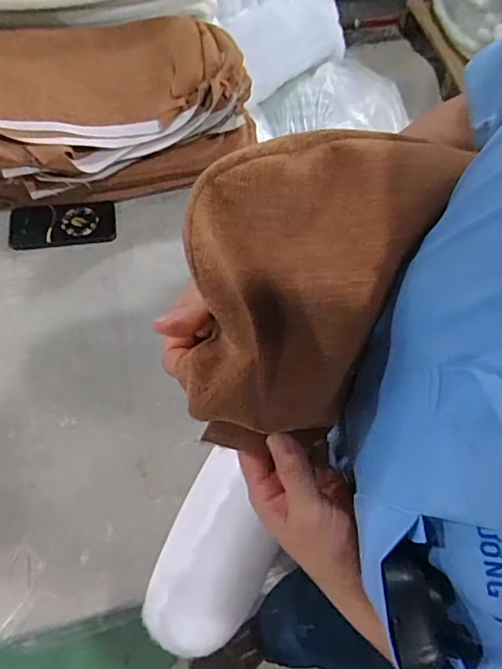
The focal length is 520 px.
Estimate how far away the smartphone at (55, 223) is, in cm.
84.3
